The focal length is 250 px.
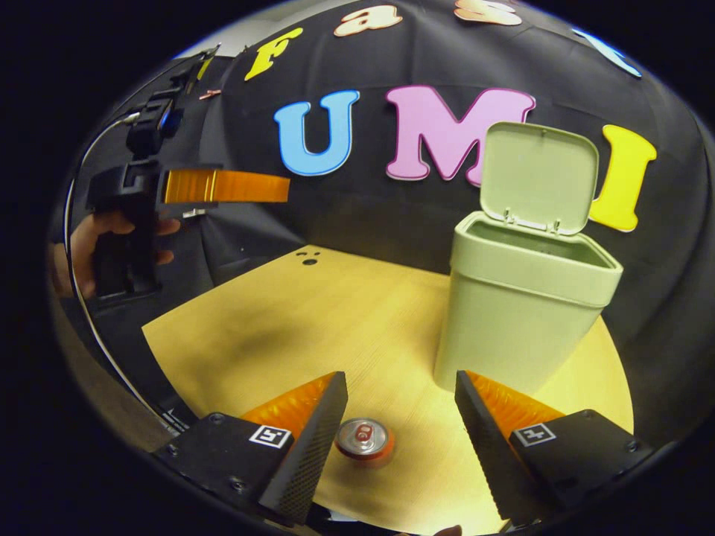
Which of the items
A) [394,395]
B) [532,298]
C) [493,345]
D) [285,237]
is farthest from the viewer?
[285,237]

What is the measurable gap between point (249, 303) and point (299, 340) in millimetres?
230

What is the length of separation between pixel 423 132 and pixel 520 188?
0.303 m

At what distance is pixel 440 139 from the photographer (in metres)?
0.464

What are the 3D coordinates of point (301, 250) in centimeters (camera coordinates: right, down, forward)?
(-23.4, -8.2, 96.6)

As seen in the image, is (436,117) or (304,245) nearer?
(436,117)

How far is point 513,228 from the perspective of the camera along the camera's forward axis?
0.334m

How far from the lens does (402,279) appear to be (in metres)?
0.704

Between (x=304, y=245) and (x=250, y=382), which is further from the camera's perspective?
(x=304, y=245)

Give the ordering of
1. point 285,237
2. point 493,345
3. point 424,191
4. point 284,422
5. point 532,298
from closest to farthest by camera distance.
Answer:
1. point 284,422
2. point 532,298
3. point 493,345
4. point 424,191
5. point 285,237

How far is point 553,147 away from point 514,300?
0.965ft

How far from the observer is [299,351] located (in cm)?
43.6

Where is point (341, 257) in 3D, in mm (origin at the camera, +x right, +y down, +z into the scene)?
(-60, -45, 880)

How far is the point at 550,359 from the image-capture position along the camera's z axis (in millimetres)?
204

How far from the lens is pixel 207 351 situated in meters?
0.417

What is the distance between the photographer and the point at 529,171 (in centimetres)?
28.2

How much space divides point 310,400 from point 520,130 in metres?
0.455

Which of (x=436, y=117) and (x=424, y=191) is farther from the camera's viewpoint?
(x=424, y=191)

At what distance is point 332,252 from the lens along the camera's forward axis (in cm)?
92.5

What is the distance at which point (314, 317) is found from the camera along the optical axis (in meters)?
0.547

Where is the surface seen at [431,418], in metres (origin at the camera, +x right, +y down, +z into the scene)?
(0.098, 0.254, 0.275)

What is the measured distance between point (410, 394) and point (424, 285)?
1.294ft

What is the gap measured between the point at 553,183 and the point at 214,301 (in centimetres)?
85.0
